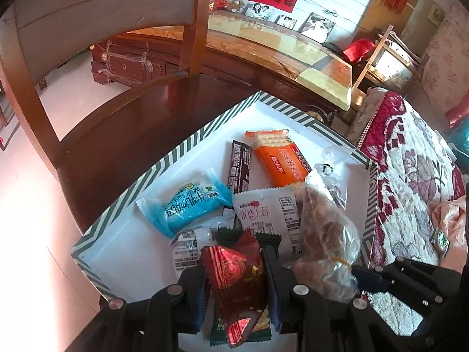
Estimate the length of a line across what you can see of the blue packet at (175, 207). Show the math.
Real size ≈ 7.7 cm
Edges: (149, 221), (221, 183)
Size in the image = √((221 - 149)² + (221 - 183)²) = 81 px
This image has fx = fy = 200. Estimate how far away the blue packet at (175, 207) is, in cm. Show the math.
Distance = focal length × real size / size in the image = 200 × 7.7 / 81 = 19.0 cm
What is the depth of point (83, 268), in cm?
10.9
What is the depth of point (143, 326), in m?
0.061
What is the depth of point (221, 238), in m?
0.148
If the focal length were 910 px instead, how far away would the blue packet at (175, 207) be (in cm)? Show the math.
Distance = focal length × real size / size in the image = 910 × 7.7 / 81 = 86.5 cm
